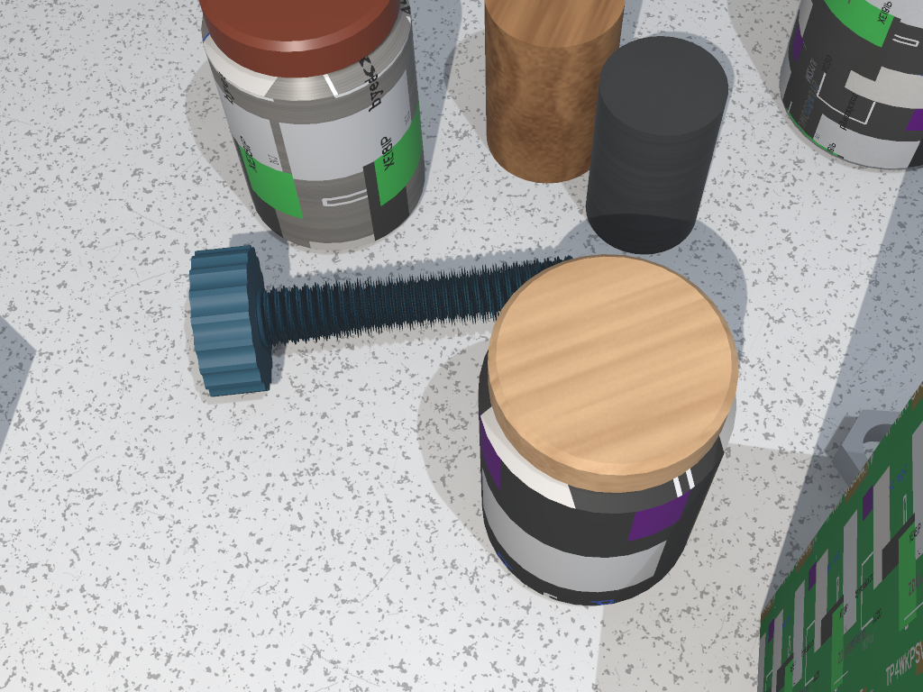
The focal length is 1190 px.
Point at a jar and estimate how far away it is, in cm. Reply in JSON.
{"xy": [602, 424], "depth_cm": 27.8}
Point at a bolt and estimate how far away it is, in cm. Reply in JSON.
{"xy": [264, 317], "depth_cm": 38.2}
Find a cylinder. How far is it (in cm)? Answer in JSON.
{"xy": [546, 82], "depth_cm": 39.1}
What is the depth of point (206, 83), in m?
0.468
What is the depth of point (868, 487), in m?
0.252
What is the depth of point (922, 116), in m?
0.407
